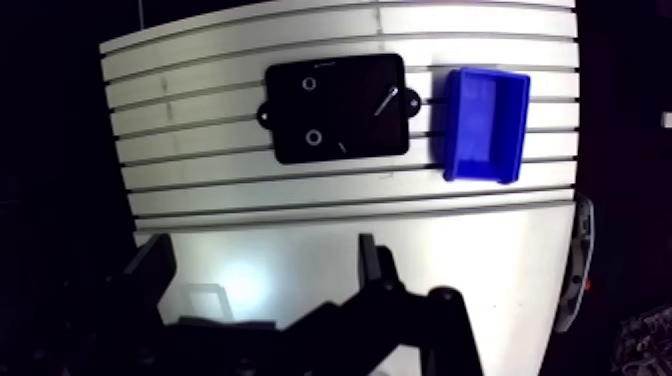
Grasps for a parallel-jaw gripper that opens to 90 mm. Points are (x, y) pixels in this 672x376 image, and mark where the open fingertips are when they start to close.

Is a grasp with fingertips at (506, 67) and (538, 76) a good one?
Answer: No

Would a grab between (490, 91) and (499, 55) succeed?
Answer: Yes

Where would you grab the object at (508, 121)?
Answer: [[499, 120], [530, 126]]

